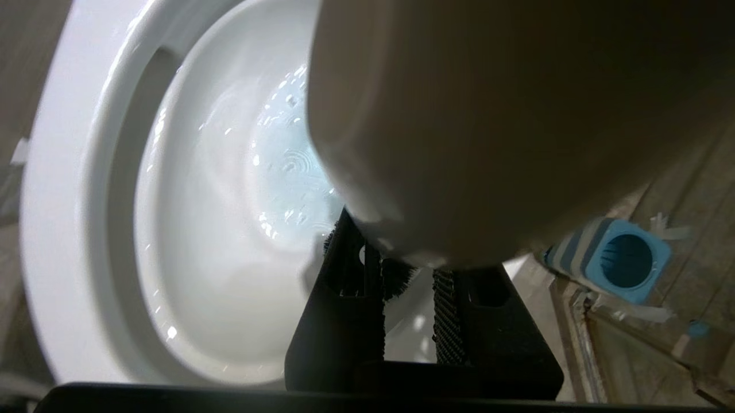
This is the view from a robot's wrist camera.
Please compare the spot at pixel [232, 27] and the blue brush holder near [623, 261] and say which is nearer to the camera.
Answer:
The spot at pixel [232, 27].
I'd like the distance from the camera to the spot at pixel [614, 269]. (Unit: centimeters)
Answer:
56.0 cm.
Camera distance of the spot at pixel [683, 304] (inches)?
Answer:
27.6 in.
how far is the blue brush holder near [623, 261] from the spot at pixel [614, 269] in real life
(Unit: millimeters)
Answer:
18 mm.
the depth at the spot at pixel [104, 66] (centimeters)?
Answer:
26.7 cm.
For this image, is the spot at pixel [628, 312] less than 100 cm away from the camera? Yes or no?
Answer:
Yes.
